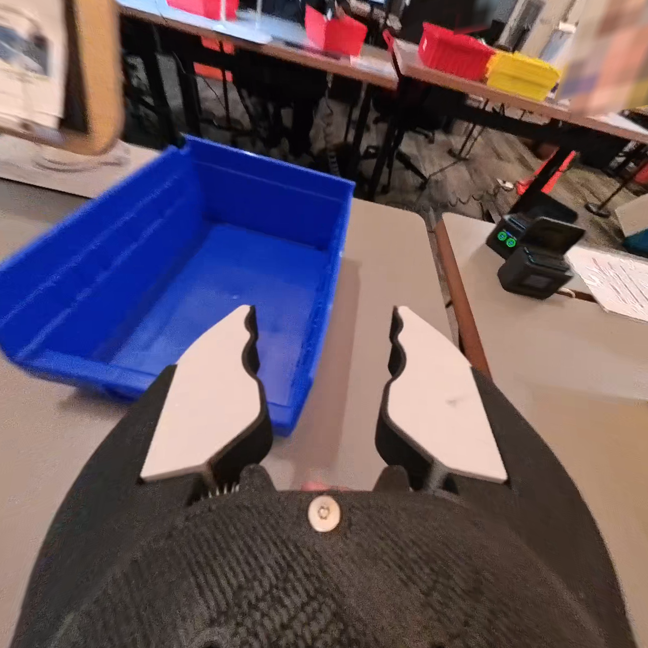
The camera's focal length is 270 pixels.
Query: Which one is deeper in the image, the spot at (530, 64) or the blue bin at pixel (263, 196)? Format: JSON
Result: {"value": "spot at (530, 64)"}
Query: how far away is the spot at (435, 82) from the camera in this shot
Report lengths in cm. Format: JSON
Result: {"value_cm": 116.8}
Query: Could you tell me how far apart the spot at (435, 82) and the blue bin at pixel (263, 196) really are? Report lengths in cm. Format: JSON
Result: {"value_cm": 130.7}
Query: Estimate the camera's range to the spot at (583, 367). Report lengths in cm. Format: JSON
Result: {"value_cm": 34.3}
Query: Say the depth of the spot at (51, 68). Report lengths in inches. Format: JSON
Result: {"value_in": 10.3}
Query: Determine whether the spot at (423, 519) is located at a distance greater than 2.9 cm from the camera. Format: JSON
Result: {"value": true}
